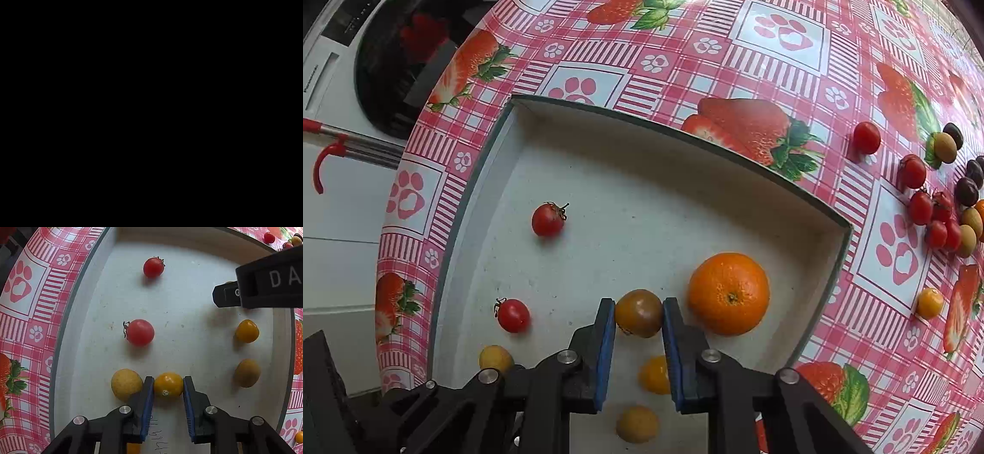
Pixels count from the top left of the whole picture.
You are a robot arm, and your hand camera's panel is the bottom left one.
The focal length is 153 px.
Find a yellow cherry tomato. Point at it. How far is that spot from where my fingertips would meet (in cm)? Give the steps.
Where the fingertips would meet: pixel (168, 381), depth ≈ 13.1 cm
Yellow cherry tomato: pixel (168, 385), depth ≈ 10.6 cm
Ahead = object depth − fingertip depth = 10.6 − 13.1 = -2.5 cm
Right of the fingertips ≈ 0.0 cm
Down from the fingertips ≈ -0.4 cm
Distance = √(ahead² + right² + down²) = √((-2.5)² + 0.0² + (-0.4)²) = 2.5 cm
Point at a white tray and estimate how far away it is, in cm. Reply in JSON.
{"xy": [85, 311], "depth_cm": 13.3}
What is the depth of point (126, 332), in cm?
11.8
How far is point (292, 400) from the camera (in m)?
0.142
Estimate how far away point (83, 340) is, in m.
0.131
